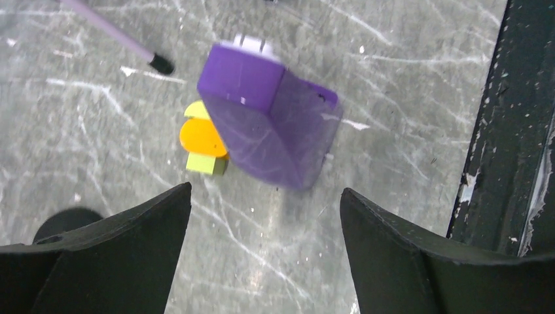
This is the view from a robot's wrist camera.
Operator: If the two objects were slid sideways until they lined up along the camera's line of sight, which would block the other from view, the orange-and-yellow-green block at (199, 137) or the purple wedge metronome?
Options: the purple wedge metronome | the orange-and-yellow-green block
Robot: the purple wedge metronome
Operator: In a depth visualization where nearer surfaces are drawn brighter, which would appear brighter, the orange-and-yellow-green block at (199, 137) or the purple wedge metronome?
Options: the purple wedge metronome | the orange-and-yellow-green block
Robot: the purple wedge metronome
